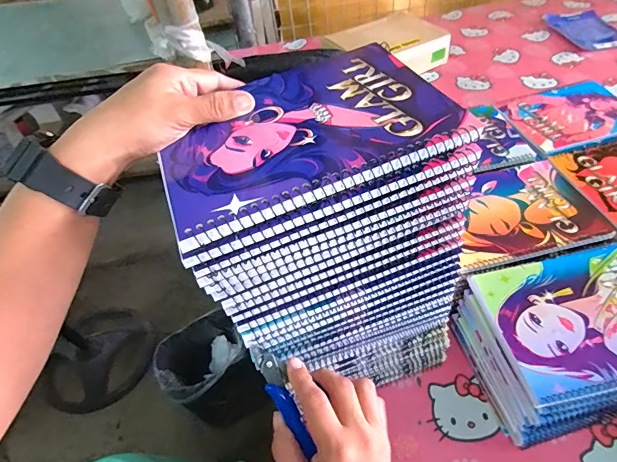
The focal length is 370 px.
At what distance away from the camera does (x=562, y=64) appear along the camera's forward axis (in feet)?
3.020

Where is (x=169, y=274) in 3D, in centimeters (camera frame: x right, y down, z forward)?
(-61.8, 19.9, 169.9)

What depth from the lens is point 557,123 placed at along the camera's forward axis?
584mm

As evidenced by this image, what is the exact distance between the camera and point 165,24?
0.608 metres

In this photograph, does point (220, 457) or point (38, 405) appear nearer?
point (220, 457)

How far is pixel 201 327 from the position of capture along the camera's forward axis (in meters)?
1.177

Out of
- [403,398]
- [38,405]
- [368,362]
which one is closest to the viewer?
[368,362]

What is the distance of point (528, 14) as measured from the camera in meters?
1.125

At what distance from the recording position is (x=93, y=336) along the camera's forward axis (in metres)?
1.458

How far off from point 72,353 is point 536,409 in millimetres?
1522

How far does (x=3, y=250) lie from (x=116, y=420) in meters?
1.338

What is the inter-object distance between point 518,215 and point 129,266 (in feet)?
5.672

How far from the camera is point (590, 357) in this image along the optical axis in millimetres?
345

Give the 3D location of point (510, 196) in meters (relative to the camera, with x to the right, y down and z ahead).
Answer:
(0.278, -0.046, 0.496)

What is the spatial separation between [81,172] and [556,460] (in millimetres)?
528

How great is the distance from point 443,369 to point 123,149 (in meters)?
0.431

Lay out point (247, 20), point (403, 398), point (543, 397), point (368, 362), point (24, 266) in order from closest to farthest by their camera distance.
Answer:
point (24, 266) → point (543, 397) → point (368, 362) → point (403, 398) → point (247, 20)

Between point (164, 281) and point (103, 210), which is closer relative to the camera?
point (103, 210)

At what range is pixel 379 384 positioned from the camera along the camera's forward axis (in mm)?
459

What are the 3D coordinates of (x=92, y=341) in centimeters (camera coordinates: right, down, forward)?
(-80.1, 41.3, 142.5)

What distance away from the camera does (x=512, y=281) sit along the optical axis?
1.335 ft

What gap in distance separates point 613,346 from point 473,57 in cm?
87.4

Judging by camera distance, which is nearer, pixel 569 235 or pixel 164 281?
pixel 569 235
